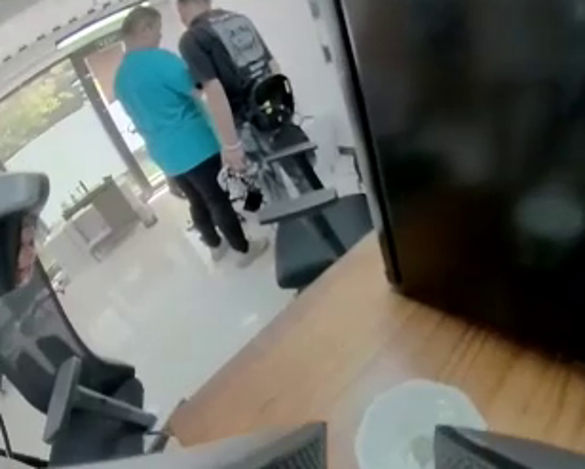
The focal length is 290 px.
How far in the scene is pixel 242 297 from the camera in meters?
1.82

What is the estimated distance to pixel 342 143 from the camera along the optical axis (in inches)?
115.43

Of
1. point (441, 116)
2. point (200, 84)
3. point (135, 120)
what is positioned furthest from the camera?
point (135, 120)

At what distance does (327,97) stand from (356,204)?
74.82 inches

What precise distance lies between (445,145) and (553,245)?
0.12 meters

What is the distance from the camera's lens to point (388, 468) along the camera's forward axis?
0.16 meters

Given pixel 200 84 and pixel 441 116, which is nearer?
pixel 441 116

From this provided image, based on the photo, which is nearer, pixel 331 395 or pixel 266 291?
pixel 331 395

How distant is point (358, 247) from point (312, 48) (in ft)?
8.61

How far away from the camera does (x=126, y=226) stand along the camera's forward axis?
4.05 m

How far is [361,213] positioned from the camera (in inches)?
45.81

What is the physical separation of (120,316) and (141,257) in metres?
0.89

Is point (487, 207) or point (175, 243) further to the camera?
point (175, 243)

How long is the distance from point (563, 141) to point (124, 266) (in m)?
3.65

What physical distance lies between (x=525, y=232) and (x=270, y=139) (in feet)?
4.59

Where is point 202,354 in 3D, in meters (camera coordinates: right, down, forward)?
(-0.541, 0.655, 1.576)

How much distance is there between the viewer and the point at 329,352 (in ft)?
1.20

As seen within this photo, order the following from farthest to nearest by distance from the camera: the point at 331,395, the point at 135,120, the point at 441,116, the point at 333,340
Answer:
the point at 135,120 > the point at 333,340 > the point at 331,395 > the point at 441,116

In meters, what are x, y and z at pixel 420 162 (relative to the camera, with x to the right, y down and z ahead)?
(0.111, -0.069, 0.241)

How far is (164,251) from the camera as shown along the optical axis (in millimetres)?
2930

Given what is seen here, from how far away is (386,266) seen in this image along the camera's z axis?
15.21 inches

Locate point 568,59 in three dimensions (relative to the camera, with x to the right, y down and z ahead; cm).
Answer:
(14.4, -11.2, 10.6)

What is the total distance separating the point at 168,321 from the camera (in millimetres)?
1970
